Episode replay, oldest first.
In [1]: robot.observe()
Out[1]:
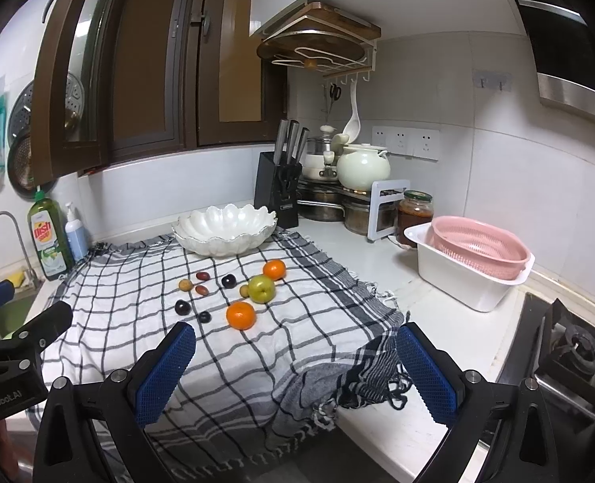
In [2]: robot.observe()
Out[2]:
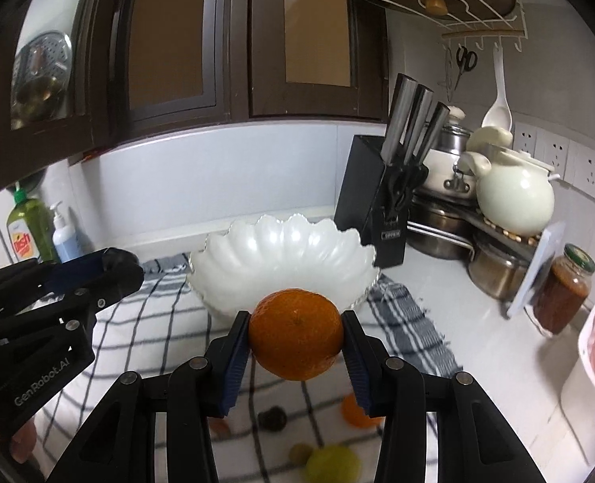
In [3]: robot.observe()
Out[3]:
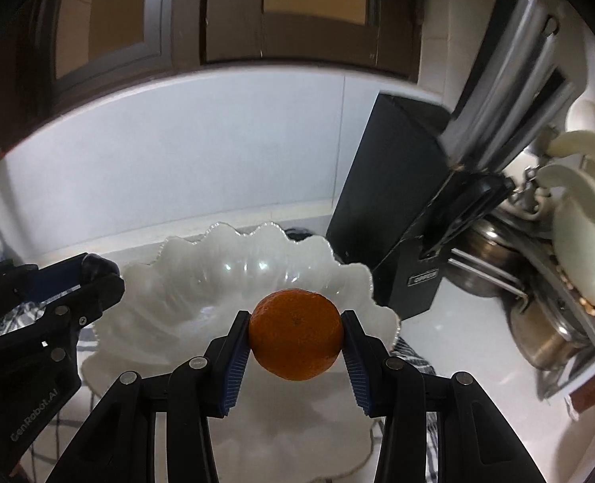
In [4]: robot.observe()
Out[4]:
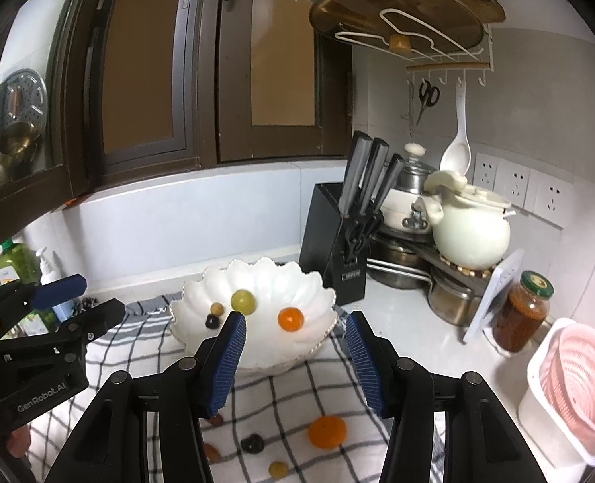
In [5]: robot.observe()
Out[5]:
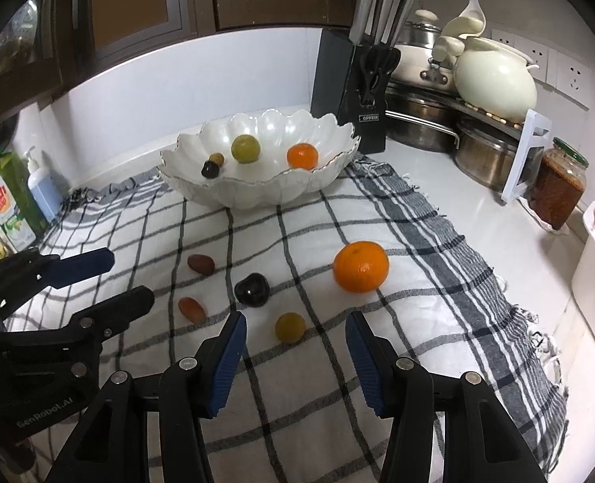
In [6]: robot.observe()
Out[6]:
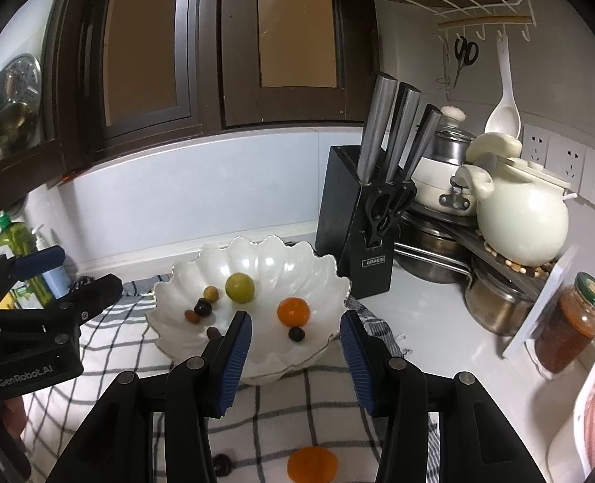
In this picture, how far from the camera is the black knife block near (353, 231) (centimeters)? 33.9 centimeters.
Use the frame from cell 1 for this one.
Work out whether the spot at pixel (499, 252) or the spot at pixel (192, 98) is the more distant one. The spot at pixel (192, 98).
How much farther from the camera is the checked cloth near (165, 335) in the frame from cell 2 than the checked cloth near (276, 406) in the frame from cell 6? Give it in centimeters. 6.3 centimeters.
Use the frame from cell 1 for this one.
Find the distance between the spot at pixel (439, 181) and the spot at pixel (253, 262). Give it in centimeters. 56.5 centimeters.
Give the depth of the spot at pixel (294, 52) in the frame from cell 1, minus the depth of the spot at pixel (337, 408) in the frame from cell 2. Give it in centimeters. 35.3 centimeters.
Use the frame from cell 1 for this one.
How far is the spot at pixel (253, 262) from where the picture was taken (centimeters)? 55.0 centimeters.
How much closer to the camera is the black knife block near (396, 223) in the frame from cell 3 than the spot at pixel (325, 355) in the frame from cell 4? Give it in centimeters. 17.2 centimeters.
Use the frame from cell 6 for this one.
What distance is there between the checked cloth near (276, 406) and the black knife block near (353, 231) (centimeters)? 24.8 centimeters.
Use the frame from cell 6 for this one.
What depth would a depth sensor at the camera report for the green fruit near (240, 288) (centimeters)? 36.4 centimeters.
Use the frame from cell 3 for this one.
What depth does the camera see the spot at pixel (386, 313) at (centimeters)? 19.9 centimeters.
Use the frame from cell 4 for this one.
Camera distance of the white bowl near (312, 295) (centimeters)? 45.4 centimeters.
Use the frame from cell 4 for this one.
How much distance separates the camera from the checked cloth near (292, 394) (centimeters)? 29.9 centimeters.
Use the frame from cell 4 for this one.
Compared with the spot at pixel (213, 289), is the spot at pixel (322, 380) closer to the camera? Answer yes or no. Yes.
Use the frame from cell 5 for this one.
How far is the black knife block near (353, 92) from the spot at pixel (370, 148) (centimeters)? 10.8 centimeters.
